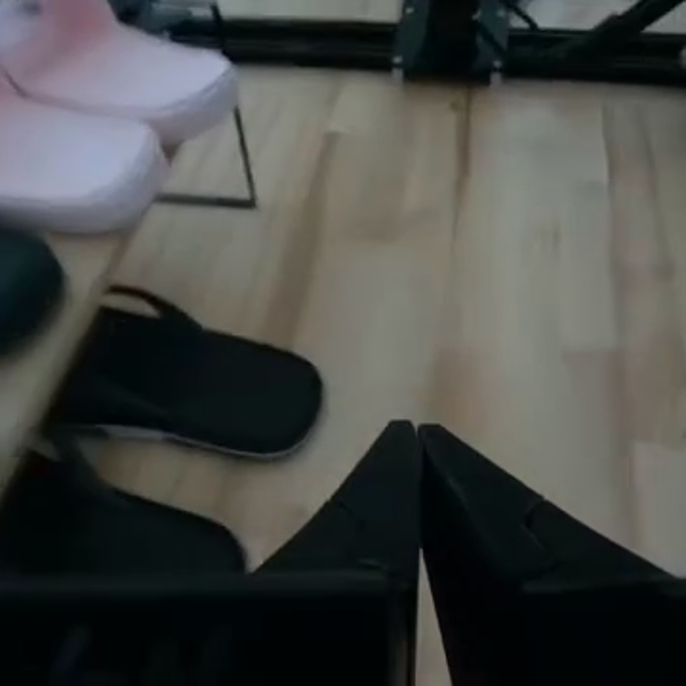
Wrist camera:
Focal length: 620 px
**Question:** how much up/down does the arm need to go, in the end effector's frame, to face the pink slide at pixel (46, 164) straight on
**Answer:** Move 3.5 centimeters up.

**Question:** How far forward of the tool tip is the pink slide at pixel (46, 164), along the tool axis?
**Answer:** Roughly 27.0 centimeters ahead of the tips.

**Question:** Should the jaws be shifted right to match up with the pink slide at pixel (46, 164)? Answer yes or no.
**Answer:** No

